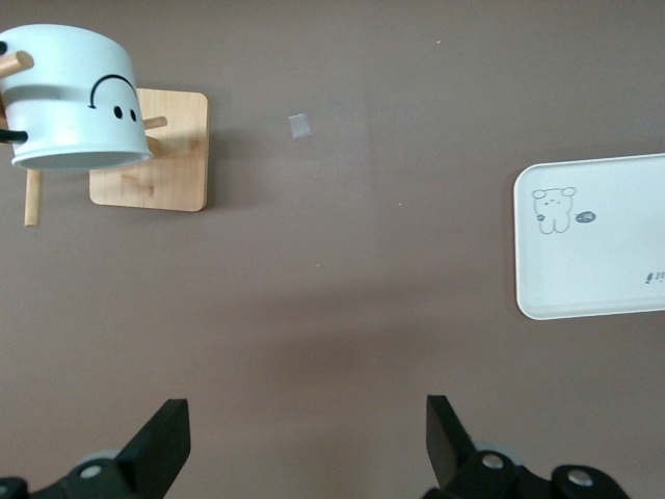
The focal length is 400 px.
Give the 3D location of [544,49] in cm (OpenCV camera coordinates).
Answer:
(27.9, -27.3, 53.2)

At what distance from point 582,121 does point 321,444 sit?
23.33 inches

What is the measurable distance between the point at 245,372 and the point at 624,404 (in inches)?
22.19

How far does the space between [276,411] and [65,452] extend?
0.335 meters

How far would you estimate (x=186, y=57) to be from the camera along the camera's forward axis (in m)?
0.541

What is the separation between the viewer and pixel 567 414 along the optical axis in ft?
1.949

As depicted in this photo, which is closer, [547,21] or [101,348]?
[547,21]

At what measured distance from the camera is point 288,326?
585 millimetres

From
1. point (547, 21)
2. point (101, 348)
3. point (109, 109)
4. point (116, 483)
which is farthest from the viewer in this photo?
point (101, 348)

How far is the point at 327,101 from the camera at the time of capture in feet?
1.788

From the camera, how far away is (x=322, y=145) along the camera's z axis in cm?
55.2

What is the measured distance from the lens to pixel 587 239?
0.561 meters

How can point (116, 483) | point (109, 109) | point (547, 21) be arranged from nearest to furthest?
1. point (116, 483)
2. point (109, 109)
3. point (547, 21)

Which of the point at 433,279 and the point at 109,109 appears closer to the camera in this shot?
the point at 109,109

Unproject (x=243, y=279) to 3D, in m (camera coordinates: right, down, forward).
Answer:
(-0.132, 0.036, 0.577)

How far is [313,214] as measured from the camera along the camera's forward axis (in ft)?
1.851

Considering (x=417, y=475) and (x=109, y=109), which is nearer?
(x=109, y=109)

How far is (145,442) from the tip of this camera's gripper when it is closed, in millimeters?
65

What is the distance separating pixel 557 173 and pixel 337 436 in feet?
1.618

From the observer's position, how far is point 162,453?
127mm

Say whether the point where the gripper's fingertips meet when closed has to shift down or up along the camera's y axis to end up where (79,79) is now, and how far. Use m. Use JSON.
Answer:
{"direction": "up", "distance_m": 0.178}

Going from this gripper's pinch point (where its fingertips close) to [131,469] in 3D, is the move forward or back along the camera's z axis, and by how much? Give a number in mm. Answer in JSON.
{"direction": "back", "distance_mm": 52}

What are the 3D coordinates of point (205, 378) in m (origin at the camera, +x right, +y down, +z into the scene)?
(-0.194, 0.186, 0.597)

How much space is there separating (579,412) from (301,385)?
41.5 cm

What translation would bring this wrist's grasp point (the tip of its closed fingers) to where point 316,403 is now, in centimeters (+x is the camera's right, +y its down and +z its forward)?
(-1.9, 16.1, 43.4)

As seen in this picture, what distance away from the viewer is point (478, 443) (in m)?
0.602

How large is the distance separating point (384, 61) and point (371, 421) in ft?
1.681
